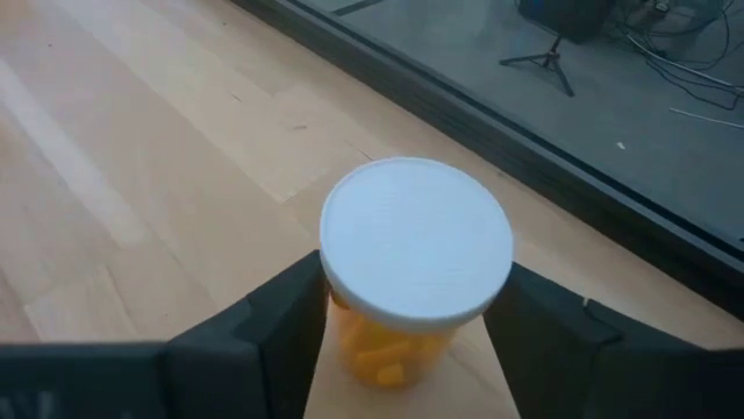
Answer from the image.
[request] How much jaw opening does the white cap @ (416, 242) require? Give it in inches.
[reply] 1.7 inches
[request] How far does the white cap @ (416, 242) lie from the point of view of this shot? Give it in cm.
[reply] 8.6 centimeters
